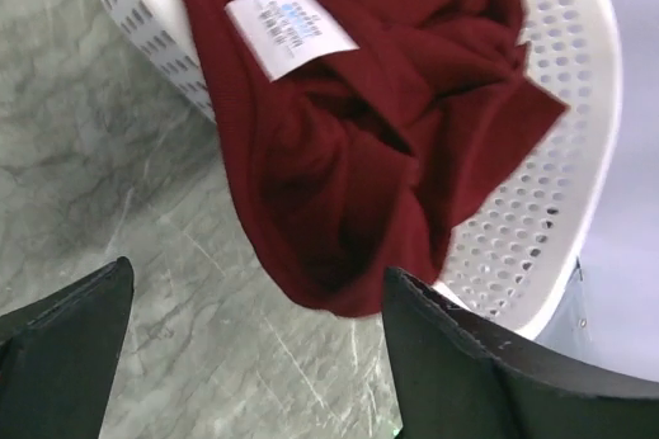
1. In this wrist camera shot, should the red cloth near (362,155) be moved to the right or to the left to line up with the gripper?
left
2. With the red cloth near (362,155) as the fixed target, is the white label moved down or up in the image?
down
